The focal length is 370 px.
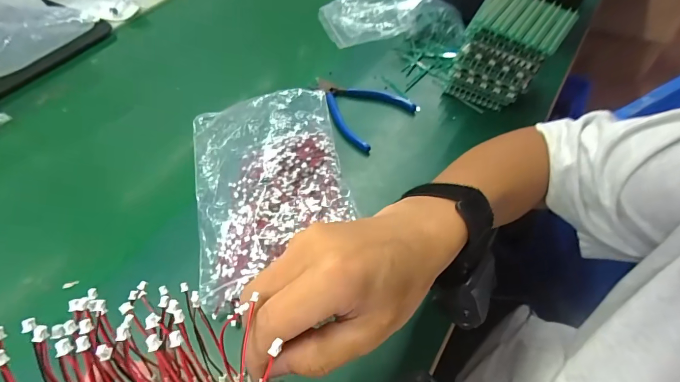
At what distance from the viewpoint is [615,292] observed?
1.029 feet

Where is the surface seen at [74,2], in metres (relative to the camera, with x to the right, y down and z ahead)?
(-0.515, -0.366, 0.718)

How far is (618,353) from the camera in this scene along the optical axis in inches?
11.06

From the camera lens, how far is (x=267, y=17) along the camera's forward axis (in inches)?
40.94

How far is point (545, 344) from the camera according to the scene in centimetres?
44.1

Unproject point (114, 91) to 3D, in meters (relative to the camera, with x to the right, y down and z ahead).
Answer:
(-0.426, -0.189, 0.698)

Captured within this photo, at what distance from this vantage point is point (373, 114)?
49.2 cm

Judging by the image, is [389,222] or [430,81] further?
[430,81]

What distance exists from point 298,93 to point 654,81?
2.011 meters

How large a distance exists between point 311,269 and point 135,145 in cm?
75.4

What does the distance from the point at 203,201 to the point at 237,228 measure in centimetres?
7.4

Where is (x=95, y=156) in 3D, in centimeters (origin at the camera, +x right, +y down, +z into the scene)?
(-50.2, -7.1, 75.7)

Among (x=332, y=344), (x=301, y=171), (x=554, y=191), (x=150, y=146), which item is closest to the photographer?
(x=332, y=344)

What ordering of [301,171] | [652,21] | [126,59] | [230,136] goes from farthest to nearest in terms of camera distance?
[652,21], [126,59], [230,136], [301,171]

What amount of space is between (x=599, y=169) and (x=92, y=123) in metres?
0.813

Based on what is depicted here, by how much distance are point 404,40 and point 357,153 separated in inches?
11.00

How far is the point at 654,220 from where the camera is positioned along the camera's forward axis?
0.272 metres

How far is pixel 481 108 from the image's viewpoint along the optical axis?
50.9 cm

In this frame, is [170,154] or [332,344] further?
[170,154]

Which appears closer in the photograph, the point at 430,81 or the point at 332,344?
the point at 332,344

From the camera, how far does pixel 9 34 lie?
48.2cm

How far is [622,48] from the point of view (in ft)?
5.393

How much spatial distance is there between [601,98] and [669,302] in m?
1.829
